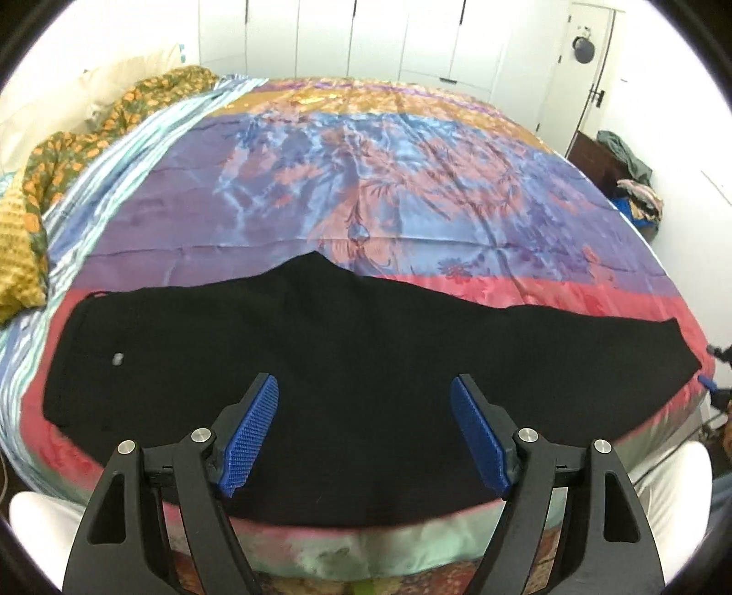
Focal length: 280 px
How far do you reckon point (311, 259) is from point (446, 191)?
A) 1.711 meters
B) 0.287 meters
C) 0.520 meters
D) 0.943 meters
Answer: B)
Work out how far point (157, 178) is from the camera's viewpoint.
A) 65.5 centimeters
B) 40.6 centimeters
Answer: B)
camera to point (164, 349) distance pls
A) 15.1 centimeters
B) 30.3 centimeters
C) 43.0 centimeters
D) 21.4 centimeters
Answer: D)
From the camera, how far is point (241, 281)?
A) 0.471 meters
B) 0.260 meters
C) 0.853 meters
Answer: B)
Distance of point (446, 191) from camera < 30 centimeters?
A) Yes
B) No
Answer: B)
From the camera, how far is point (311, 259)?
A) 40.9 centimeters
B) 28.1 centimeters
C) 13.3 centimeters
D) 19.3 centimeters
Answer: B)
